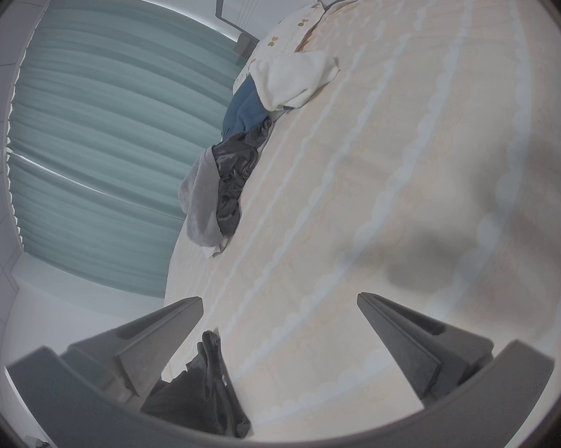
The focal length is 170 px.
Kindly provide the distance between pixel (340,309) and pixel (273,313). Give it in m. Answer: 0.091 metres
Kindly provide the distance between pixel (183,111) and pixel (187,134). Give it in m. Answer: 0.199 metres
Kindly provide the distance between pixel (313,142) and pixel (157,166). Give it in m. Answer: 1.601 metres
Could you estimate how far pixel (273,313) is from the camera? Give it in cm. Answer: 19.3 centimetres
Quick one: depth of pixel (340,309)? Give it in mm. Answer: 132 millimetres
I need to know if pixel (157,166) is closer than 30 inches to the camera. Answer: no
